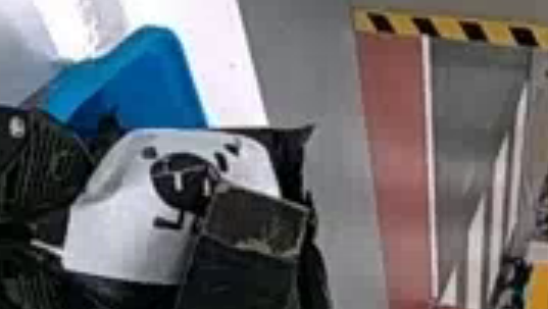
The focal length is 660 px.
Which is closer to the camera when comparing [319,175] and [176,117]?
[176,117]

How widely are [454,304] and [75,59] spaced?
18.230ft

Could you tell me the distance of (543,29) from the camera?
2387 mm

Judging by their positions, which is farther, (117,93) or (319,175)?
(319,175)

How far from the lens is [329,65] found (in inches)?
104.41

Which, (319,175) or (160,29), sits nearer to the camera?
(160,29)

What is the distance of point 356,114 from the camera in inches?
117.57

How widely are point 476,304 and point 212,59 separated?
6.459 meters

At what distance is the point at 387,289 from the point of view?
3.823 metres

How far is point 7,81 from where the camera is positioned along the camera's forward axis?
420 mm

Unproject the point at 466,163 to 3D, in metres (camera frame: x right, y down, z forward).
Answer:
(1.486, 0.074, 5.063)

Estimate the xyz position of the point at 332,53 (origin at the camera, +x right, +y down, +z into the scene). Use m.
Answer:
(0.230, -0.390, 2.649)

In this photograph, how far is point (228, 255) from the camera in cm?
19.3

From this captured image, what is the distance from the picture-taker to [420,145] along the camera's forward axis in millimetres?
3909

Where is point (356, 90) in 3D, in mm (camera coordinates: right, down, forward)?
(363, -276, 2937)

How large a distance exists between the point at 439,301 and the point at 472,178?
105.9cm

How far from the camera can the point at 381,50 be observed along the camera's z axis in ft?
10.172

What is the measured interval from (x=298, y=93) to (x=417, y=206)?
1.887 meters

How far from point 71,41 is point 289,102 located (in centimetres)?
196.6

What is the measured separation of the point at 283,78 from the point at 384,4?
1.900 ft

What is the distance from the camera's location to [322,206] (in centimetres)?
281.6
